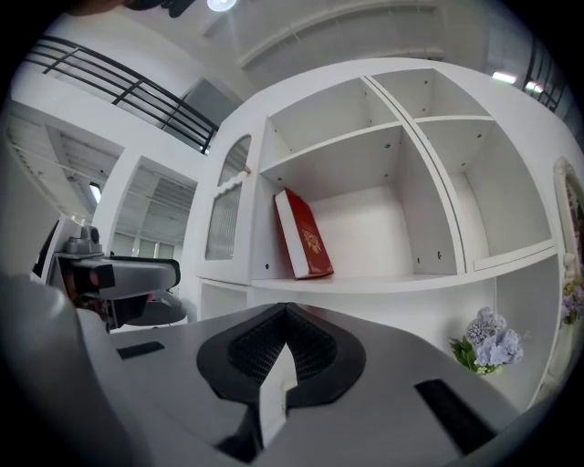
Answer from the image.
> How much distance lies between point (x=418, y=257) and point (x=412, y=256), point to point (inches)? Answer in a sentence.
The vector from point (x=418, y=257) to point (x=412, y=256) has a length of 1.7 in.
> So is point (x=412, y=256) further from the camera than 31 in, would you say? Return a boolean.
False
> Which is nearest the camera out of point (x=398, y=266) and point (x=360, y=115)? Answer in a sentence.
Measured from the camera, the closer of point (x=398, y=266) and point (x=360, y=115) is point (x=398, y=266).
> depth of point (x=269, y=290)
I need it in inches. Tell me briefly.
Along the camera's viewing axis, point (x=269, y=290) is 13.4 in out.
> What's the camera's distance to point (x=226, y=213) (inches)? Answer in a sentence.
Seen from the camera, point (x=226, y=213) lies at a depth of 16.6 in.
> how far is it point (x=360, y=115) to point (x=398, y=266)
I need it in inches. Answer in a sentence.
Measured point to point, point (x=360, y=115) and point (x=398, y=266) are 23.4 in apart.
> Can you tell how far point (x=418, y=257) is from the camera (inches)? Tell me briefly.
Point (x=418, y=257) sits 11.1 in from the camera.
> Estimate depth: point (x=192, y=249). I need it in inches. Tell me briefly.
The distance between the lens and point (x=192, y=249) is 41.9 in.
